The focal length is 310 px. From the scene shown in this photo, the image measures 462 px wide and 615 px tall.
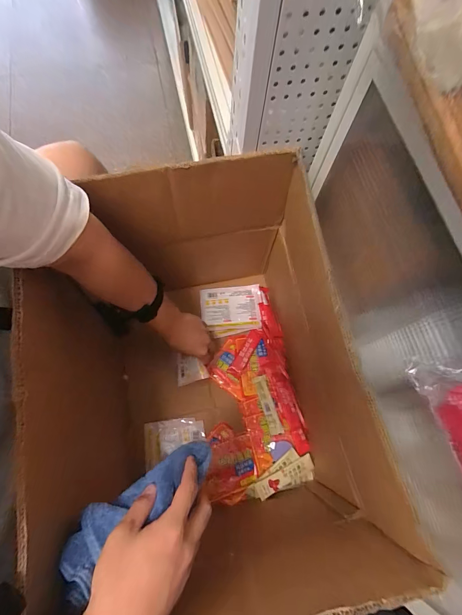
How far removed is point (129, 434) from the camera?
0.684 metres

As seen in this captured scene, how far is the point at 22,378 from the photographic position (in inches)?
12.88

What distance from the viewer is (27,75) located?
1.358 meters

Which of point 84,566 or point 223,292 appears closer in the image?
point 84,566

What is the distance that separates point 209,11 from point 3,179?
1.529 ft

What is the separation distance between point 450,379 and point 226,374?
0.611 meters

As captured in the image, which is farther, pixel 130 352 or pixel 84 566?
pixel 130 352

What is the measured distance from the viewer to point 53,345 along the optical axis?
599 mm

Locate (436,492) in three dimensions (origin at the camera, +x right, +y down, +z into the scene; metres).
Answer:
(0.241, 0.217, 0.365)

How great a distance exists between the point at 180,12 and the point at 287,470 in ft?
4.184

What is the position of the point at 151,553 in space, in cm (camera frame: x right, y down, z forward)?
(-7.0, 21.6, 27.4)

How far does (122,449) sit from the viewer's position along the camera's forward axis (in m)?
0.666

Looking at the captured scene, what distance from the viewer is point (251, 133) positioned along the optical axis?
0.494 m

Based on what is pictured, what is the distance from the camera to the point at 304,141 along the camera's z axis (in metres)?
0.429

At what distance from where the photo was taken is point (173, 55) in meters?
1.396

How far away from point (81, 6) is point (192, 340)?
1.810 m

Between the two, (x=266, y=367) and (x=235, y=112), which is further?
(x=266, y=367)

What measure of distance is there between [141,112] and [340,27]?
3.846 ft

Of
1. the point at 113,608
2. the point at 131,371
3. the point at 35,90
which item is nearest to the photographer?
the point at 113,608

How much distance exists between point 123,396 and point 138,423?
0.230 ft

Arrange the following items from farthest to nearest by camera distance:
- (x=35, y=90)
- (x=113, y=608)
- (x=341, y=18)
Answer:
(x=35, y=90), (x=341, y=18), (x=113, y=608)

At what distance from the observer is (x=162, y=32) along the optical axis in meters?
1.380

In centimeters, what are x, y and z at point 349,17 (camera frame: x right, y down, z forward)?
(11.1, -27.4, 29.5)
